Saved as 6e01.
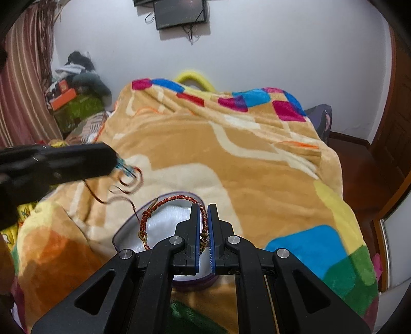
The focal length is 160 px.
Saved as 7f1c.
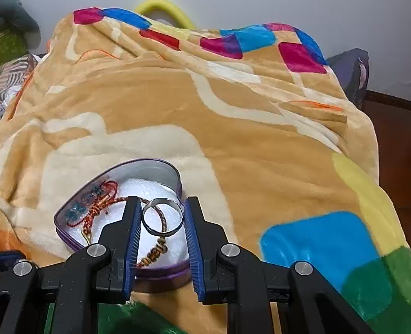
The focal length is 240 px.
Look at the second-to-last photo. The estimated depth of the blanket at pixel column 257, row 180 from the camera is 207 mm.
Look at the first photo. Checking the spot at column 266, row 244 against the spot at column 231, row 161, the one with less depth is the spot at column 266, row 244.
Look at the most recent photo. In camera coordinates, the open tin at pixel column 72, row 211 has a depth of 150 mm.
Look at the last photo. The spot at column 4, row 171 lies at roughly 191 mm from the camera.
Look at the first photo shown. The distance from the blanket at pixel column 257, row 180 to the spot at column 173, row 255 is 166 mm.
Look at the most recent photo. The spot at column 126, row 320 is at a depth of 123 mm.
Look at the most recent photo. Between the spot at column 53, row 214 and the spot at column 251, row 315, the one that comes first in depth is the spot at column 251, row 315.
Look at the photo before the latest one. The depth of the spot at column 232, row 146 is 245 mm.
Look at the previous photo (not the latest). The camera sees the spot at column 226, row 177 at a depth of 215 mm.
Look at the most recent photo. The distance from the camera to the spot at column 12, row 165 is 201 mm.
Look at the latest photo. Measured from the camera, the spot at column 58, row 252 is 152 mm away.
